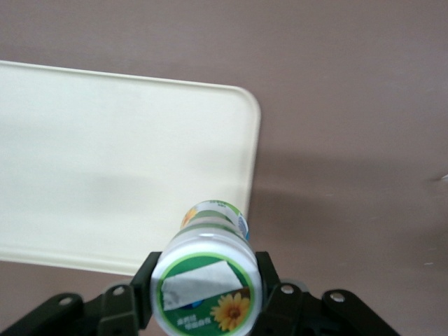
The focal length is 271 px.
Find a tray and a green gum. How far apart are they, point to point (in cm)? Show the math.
Tray: pixel (105, 175), depth ≈ 35.5 cm
Green gum: pixel (207, 280), depth ≈ 12.5 cm
Gap across the image ≈ 15.8 cm
Depth gap = 35.5 - 12.5 = 23.0 cm
Straight-line distance = √(gap across the image² + depth gap²) = √(15.8² + 23.0²) = 27.9 cm
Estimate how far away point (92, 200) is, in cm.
36.4
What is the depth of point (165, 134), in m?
0.340
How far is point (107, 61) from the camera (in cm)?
32.2
